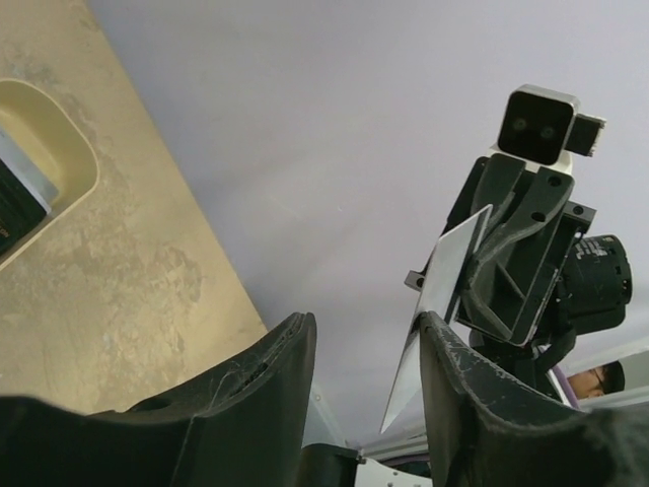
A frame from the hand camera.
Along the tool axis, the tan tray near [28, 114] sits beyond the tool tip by 10.1 inches.
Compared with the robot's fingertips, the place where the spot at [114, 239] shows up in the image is higher.
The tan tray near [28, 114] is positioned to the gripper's left.
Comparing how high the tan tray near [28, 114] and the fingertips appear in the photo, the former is higher.
